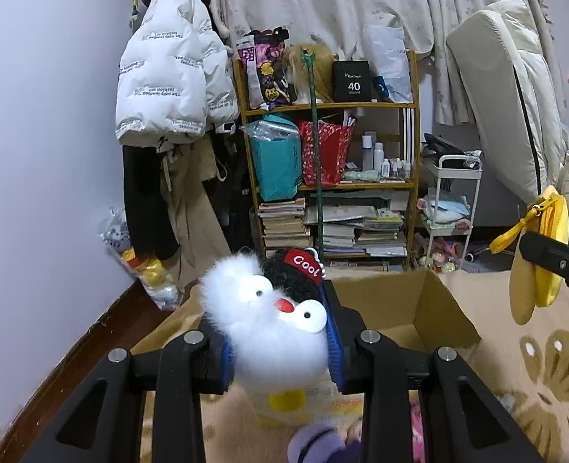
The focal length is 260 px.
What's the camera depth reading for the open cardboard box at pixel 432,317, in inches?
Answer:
The distance from the camera to the open cardboard box at pixel 432,317 comes out to 11.9 inches.
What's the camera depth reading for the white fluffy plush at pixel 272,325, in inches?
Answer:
The distance from the camera to the white fluffy plush at pixel 272,325 comes out to 3.3 inches.
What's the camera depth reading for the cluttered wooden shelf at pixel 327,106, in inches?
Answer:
The distance from the camera to the cluttered wooden shelf at pixel 327,106 comes out to 34.3 inches.
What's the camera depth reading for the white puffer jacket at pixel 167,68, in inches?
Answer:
The distance from the camera to the white puffer jacket at pixel 167,68 comes out to 22.7 inches.
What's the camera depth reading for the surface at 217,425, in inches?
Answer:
The distance from the camera to the surface at 217,425 comes out to 9.9 inches.
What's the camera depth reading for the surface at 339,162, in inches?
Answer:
The distance from the camera to the surface at 339,162 comes out to 38.2 inches.
